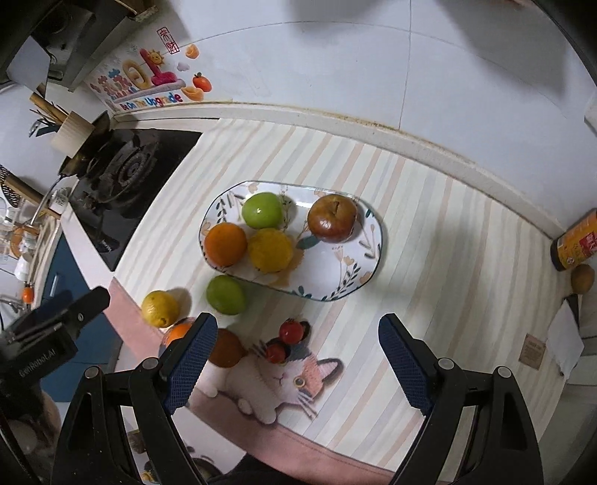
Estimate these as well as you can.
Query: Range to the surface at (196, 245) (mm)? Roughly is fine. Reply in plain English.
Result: 376 millimetres.
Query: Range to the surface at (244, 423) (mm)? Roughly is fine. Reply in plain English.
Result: 265 millimetres.
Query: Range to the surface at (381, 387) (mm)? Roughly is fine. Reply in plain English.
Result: 252 millimetres.
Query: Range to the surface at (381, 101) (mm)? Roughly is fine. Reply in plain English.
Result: 287 millimetres.
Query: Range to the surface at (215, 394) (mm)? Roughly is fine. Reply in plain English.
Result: 286 millimetres.
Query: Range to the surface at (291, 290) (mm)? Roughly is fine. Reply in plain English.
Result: 291 millimetres.
